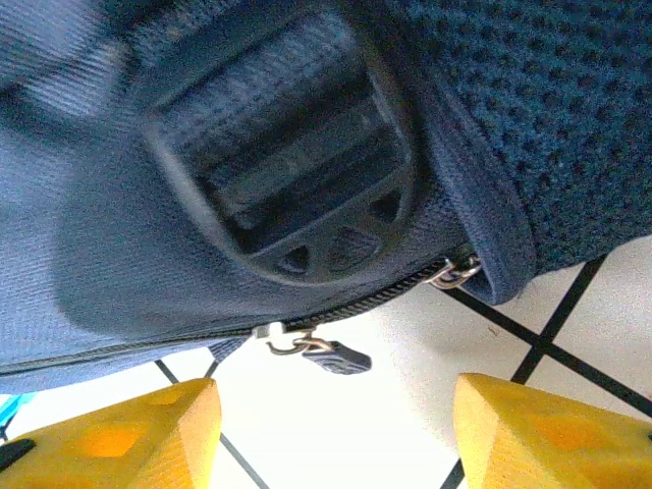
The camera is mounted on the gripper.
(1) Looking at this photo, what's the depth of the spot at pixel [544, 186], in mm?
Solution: Roughly 67 mm from the viewpoint.
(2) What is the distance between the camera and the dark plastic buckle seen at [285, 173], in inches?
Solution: It's 2.3 in away.
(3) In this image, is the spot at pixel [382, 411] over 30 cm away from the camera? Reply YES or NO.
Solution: NO
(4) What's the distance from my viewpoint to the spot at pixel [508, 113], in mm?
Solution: Its depth is about 62 mm.
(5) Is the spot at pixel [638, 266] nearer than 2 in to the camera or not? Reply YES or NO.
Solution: NO
